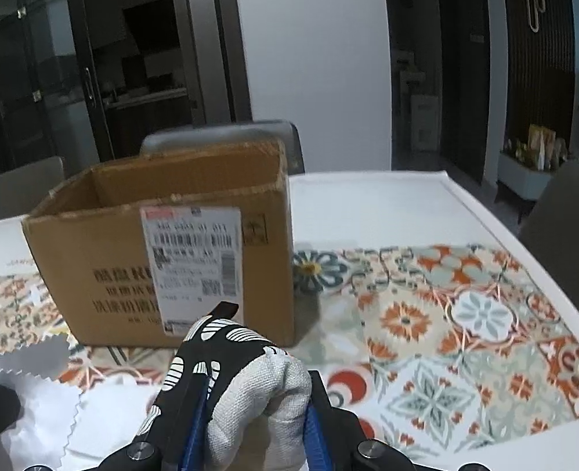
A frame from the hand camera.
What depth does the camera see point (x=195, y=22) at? 140.4 centimetres.
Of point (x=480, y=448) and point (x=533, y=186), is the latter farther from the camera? Yes.
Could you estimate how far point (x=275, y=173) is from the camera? 37.8 centimetres.
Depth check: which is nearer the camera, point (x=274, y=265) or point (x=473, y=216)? Point (x=274, y=265).
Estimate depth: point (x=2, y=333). 34.0 centimetres.
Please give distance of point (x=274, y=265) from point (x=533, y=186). 231.3 centimetres.
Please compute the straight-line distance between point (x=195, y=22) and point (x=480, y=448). 174.9 centimetres.
